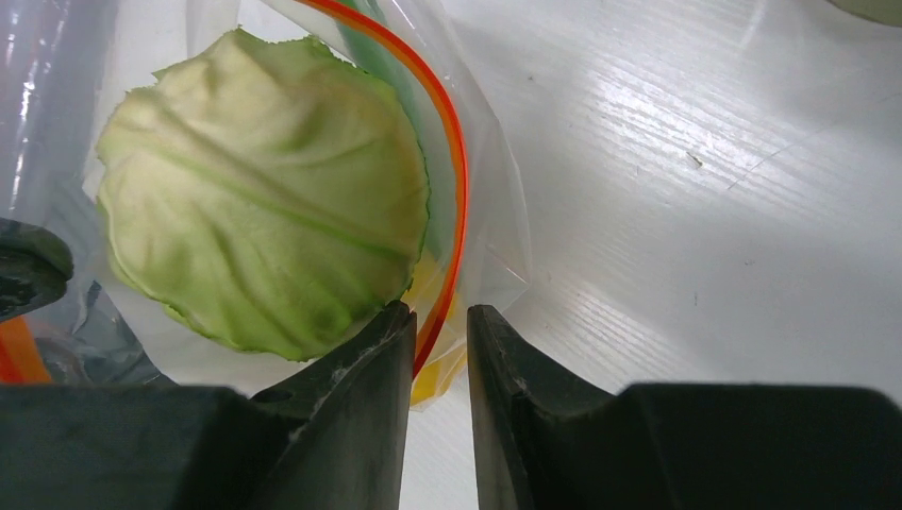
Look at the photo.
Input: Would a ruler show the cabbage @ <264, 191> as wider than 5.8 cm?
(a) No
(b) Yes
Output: b
